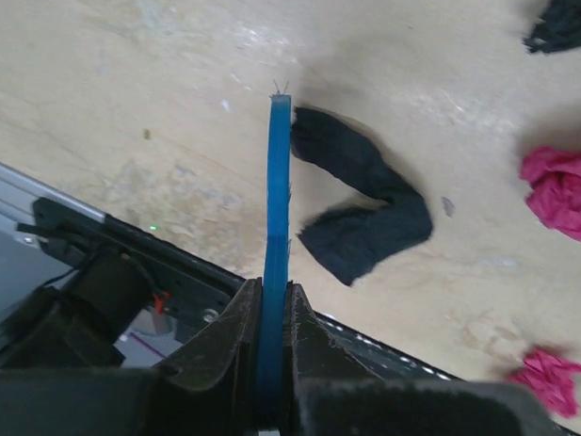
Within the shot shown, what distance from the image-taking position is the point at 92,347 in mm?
279

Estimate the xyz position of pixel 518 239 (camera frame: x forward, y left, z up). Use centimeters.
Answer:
(23.6, -13.5, -1.3)

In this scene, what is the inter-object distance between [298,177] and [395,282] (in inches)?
4.08

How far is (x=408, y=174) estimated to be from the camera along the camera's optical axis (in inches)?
9.27

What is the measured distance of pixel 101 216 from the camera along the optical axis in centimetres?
35.4

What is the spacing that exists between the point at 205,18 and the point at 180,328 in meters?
0.296

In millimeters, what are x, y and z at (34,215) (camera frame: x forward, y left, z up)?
(370, 234, 3)

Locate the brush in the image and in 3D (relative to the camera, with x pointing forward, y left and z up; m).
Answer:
(277, 201), at (0.148, 0.005, 0.006)

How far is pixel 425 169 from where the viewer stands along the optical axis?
0.754ft

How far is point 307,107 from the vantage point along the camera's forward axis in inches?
9.14

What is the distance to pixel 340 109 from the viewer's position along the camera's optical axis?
0.227m

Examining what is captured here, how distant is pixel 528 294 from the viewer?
255 millimetres

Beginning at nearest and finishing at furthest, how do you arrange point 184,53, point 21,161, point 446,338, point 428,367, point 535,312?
point 184,53 → point 535,312 → point 446,338 → point 428,367 → point 21,161

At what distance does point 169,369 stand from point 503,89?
7.71 inches

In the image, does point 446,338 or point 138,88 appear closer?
point 138,88

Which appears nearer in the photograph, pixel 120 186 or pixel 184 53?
pixel 184 53

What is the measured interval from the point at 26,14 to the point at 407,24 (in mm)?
238

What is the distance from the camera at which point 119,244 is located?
1.145 feet
